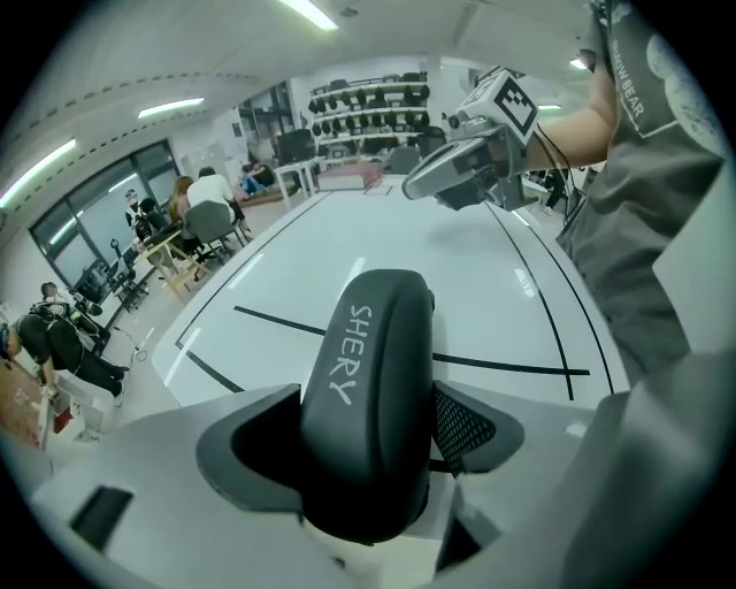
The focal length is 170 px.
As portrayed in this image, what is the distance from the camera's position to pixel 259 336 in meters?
0.155

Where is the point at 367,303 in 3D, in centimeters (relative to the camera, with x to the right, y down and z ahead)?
(0.0, 0.4, 8.7)

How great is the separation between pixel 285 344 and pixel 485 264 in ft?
0.828

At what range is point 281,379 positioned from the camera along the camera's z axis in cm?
12.6

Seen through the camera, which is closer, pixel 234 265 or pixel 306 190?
pixel 234 265

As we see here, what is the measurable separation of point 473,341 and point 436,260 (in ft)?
0.379

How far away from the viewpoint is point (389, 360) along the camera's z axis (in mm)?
72

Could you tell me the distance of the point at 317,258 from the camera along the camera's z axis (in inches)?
9.35

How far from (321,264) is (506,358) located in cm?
23.0

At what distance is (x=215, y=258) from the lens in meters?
1.900

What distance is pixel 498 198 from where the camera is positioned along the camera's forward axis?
0.170m

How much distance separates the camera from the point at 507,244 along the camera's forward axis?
231 millimetres

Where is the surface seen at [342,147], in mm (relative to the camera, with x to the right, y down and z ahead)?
(-470, -2773, 2656)

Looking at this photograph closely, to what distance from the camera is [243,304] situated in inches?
7.41

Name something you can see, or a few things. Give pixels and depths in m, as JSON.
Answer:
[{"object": "case", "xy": [374, 391], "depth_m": 0.065}]

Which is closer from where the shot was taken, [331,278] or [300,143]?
[331,278]

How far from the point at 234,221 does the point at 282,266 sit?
197.7 centimetres

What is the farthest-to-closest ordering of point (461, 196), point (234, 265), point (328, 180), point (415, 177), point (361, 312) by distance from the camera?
point (328, 180) → point (234, 265) → point (461, 196) → point (415, 177) → point (361, 312)
